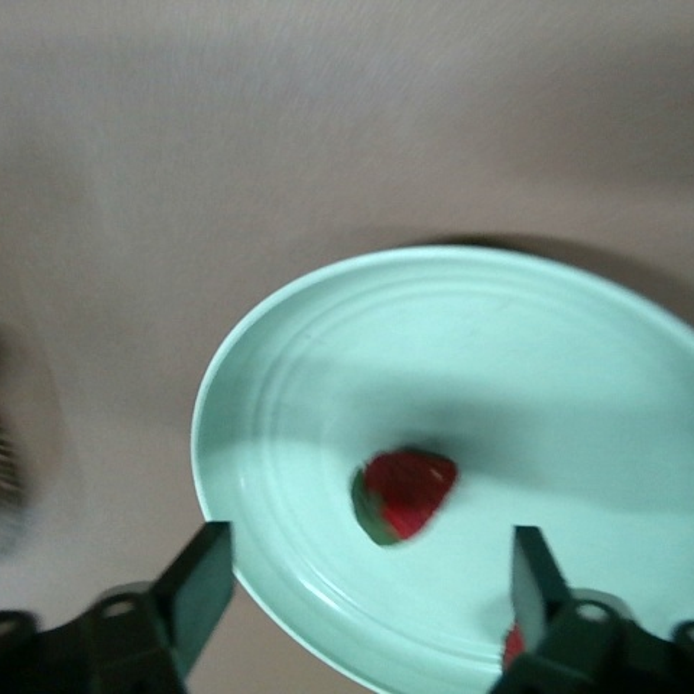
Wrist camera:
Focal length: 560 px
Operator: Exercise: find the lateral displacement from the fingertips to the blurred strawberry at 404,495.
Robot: It comes to 0.4 in to the right.
